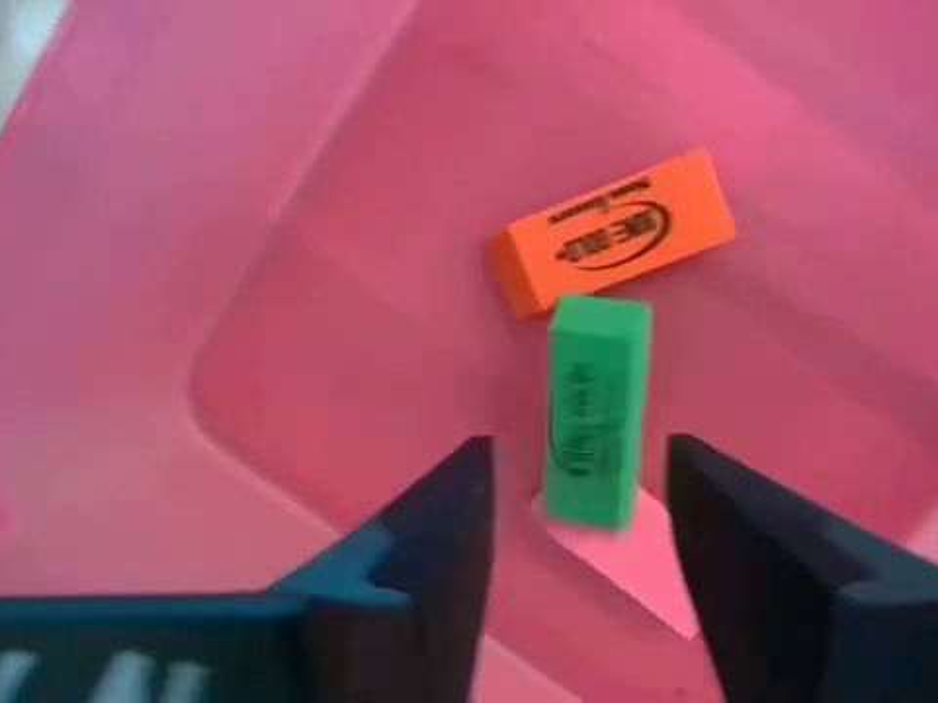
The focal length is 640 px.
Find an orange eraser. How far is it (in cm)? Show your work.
Location: (653, 217)
Edges: (499, 277), (720, 192)
Size in the image = sqrt((720 - 499)^2 + (277 - 192)^2) = 237 px
Real size: about 5.1 cm
Depth = focal length * real size / size in the image = 640 * 5.1 / 237 = 13.8 cm
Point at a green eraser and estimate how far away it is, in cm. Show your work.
Location: (600, 329)
Edges: (586, 524), (603, 299)
Size in the image = sqrt((603 - 586)^2 + (524 - 299)^2) = 226 px
Real size: about 4.7 cm
Depth = focal length * real size / size in the image = 640 * 4.7 / 226 = 13.3 cm
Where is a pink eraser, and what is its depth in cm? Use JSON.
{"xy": [630, 555], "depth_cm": 14.8}
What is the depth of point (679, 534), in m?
0.099
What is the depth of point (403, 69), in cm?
14.1
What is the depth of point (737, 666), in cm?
7.9
